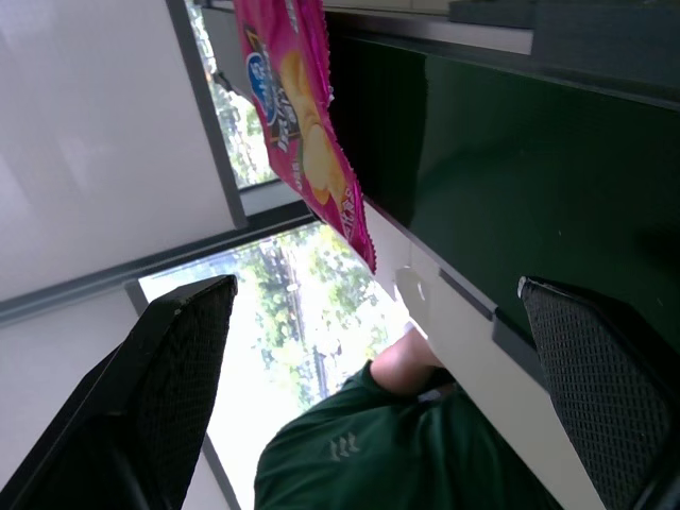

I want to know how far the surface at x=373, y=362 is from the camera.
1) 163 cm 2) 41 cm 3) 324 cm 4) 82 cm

4

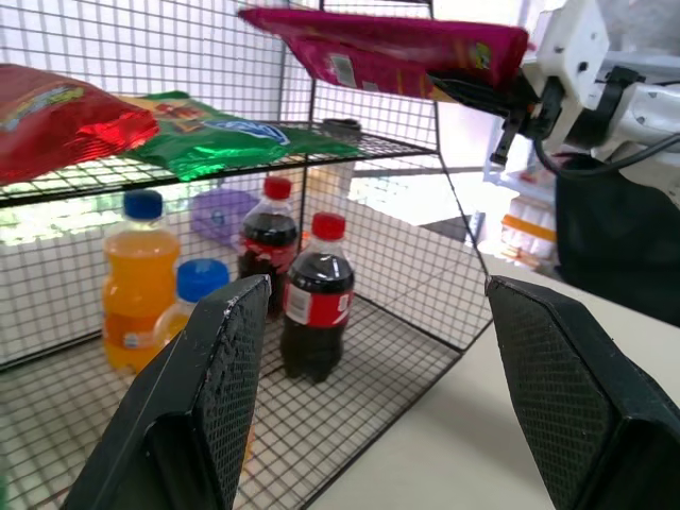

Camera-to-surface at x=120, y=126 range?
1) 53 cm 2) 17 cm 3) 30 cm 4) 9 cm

2

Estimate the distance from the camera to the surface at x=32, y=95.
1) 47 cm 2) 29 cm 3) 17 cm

3

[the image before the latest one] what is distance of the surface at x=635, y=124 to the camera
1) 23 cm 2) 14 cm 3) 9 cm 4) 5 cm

3

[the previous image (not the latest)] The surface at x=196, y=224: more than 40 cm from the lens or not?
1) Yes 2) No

1

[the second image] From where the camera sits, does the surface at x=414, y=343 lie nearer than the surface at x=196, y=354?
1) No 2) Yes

1

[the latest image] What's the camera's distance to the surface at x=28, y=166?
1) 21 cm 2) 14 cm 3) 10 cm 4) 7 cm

2

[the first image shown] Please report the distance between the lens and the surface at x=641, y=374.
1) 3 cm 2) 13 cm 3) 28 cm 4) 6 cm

4

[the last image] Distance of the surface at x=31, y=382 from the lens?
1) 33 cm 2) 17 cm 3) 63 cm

1

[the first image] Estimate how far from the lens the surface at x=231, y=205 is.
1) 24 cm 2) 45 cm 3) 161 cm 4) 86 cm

4

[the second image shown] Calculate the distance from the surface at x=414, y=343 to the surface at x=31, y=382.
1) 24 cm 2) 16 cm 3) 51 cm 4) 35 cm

4

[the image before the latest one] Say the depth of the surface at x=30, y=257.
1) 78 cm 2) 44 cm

1

